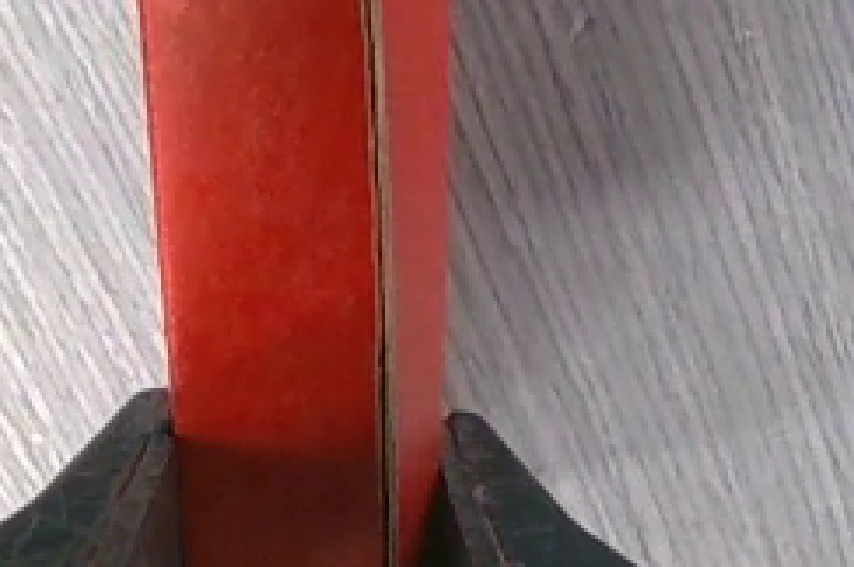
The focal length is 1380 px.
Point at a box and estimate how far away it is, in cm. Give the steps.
Pixel: (288, 306)
Edge pixels: (159, 253), (449, 260)
Size in pixels = sqrt((449 - 159)**2 + (260 - 253)**2) = 290 px
Actual size ~ 2.5 cm
Depth = focal length * actual size / size in pixels = 1380 * 2.5 / 290 = 11.9 cm
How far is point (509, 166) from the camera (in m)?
0.196
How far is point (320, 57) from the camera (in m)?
0.106
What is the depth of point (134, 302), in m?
0.217
